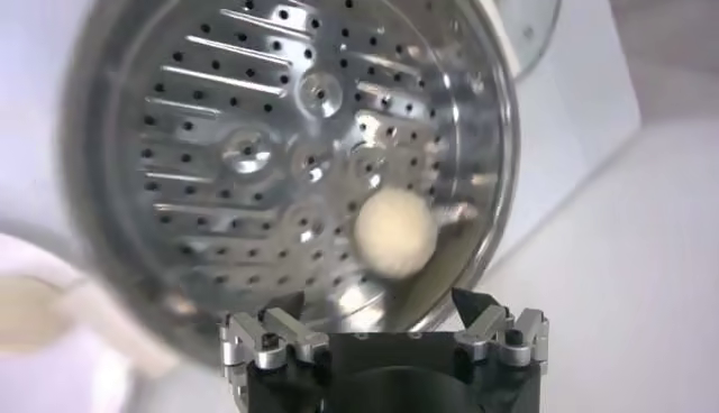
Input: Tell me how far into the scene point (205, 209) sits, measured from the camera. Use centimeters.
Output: 28.4
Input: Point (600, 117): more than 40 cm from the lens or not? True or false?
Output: True.
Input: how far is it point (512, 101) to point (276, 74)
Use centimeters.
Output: 18.1
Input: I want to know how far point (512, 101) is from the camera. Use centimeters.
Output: 27.9
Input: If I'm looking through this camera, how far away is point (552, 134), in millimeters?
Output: 583
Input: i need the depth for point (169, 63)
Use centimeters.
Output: 25.5
